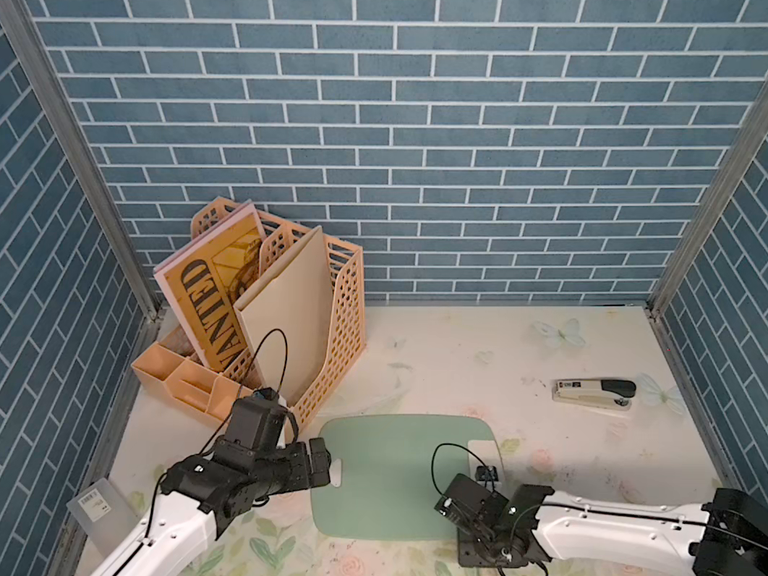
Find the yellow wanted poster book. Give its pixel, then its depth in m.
(202, 279), 0.924 m
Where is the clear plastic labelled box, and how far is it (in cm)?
(92, 509), 89.3 cm
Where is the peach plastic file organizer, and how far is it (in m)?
(219, 209), 1.048 m
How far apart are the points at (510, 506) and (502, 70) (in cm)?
68.6
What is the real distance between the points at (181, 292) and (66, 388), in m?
0.28
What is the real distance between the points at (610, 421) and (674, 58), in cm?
63.9
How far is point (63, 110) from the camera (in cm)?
89.4
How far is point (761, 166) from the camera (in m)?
0.95
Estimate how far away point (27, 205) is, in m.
0.84
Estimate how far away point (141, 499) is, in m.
0.93
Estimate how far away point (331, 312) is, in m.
0.94
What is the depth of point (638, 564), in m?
0.53
